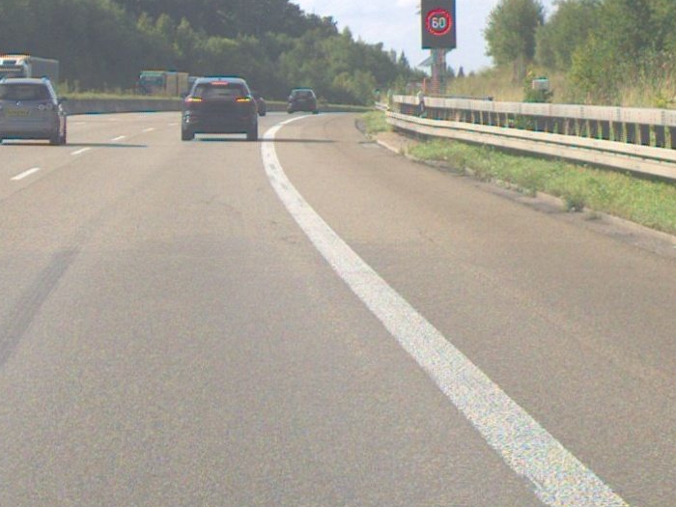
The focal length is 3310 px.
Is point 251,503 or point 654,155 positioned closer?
point 251,503

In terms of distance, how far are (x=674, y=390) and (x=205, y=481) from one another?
4.55 metres

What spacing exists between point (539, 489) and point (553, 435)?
1.79 m

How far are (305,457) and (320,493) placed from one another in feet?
3.86

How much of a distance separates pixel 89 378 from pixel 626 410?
291 centimetres

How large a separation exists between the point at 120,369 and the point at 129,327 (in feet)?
8.61

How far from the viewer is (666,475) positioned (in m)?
12.8

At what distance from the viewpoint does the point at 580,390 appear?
1647cm

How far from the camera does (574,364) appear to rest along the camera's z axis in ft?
58.3

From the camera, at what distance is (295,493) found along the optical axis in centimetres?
1231

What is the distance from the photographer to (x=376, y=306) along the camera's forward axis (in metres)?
22.0

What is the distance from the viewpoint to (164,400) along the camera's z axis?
1553 cm

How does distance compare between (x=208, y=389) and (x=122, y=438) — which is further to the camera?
(x=208, y=389)

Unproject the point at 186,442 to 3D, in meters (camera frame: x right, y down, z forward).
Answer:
(-0.62, 0.78, 13.72)

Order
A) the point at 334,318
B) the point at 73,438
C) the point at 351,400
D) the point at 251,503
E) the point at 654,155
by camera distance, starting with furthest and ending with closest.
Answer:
the point at 654,155 → the point at 334,318 → the point at 351,400 → the point at 73,438 → the point at 251,503

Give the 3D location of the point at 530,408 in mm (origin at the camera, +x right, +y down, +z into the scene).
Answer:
(887, 712, 15357)

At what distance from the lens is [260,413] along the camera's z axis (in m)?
15.1

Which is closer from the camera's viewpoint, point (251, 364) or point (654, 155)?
point (251, 364)

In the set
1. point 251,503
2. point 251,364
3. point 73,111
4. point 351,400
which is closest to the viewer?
point 251,503

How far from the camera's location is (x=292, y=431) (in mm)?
14223

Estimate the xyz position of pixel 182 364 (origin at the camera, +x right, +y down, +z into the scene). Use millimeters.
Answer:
(-822, 582, 17488)

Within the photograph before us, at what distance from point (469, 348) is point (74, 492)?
6.87m

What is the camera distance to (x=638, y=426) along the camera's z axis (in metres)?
14.8
